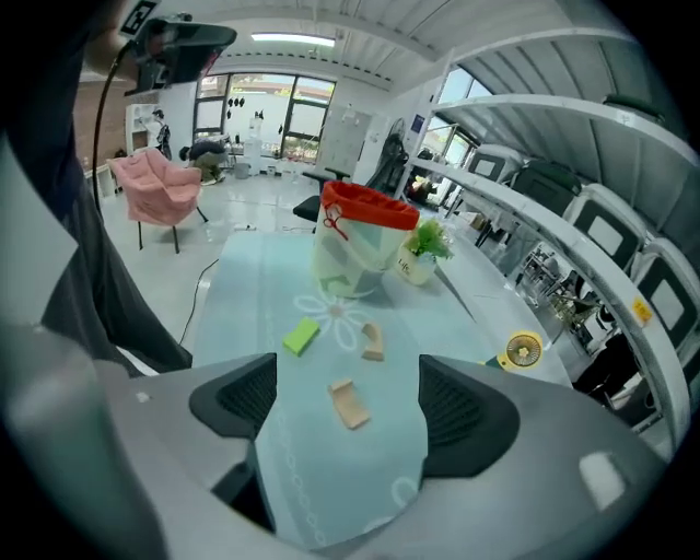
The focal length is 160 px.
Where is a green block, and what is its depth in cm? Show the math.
Position in the image: (300, 337)
Opposite edges: (288, 351), (313, 320)
Apparent size = √((313 - 288)² + (351 - 320)²) = 40 px
True size ≈ 6.2 cm
Distance from the camera = focal length · true size / apparent size = 160 · 6.2 / 40 = 24.8 cm
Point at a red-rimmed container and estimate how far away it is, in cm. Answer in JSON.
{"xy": [366, 235], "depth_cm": 25.0}
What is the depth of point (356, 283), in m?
0.318
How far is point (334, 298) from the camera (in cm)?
33.4
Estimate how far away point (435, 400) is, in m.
0.062
